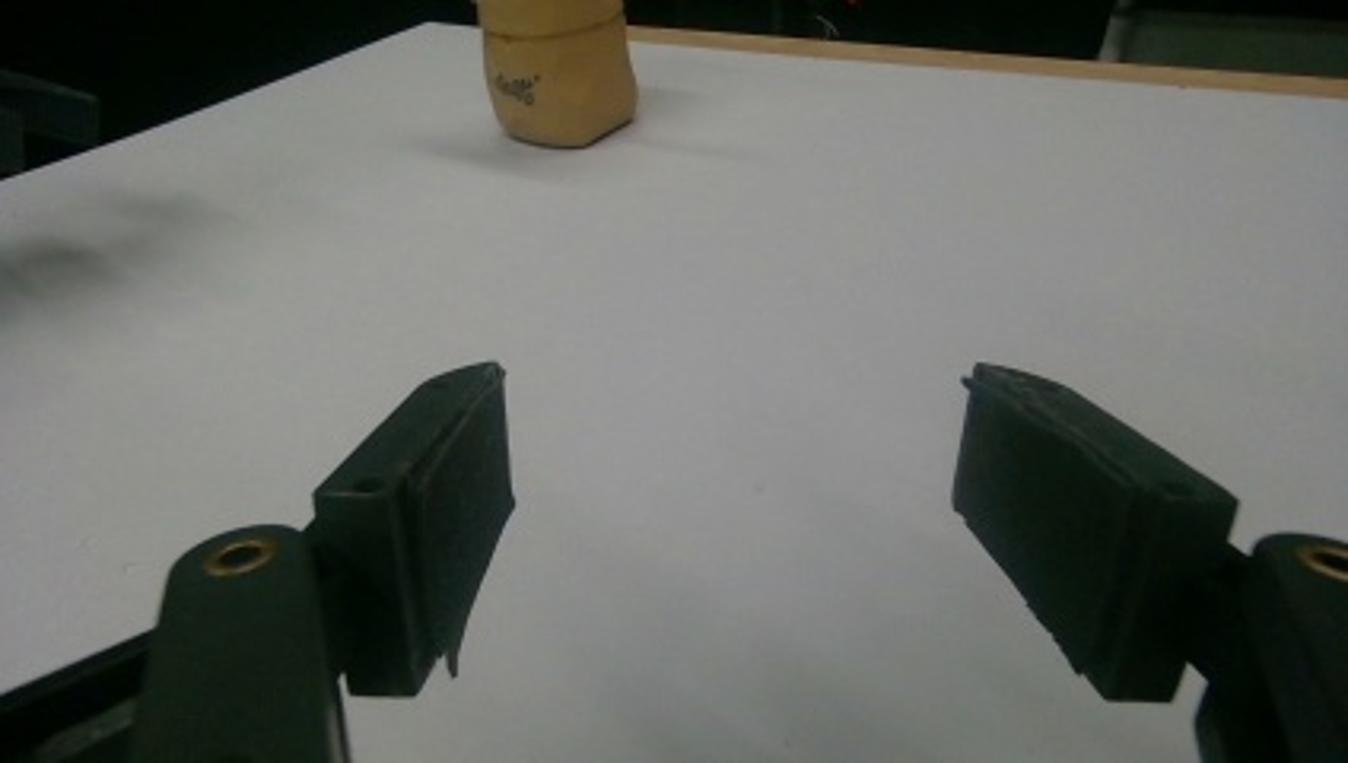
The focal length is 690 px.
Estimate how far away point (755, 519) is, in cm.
17.7
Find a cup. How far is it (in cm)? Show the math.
Location: (557, 74)
Edge pixels: (488, 74), (634, 74)
Size in pixels = 634 - 488 = 146 px
Actual size: about 7.8 cm
Depth = focal length * actual size / size in pixels = 690 * 7.8 / 146 = 36.9 cm
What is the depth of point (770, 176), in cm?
32.4
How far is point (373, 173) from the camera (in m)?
0.381
